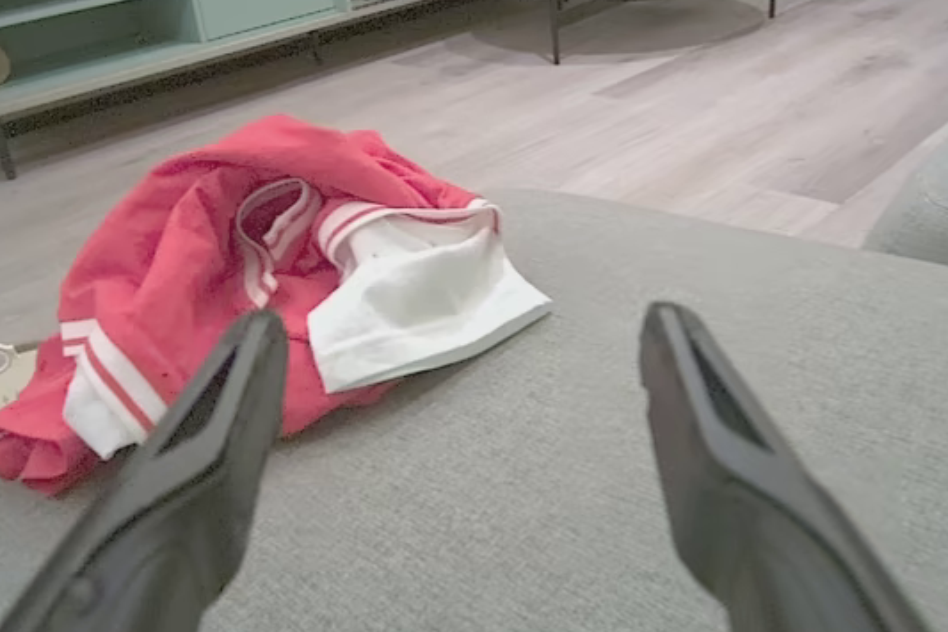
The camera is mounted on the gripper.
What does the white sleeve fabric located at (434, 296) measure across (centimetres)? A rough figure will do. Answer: ~7 centimetres.
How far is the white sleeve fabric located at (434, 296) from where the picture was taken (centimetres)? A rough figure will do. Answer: ~39 centimetres.
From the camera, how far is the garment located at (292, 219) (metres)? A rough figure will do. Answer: ~0.41 metres.
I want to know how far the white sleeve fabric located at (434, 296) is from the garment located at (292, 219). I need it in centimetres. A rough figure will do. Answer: ~8 centimetres.
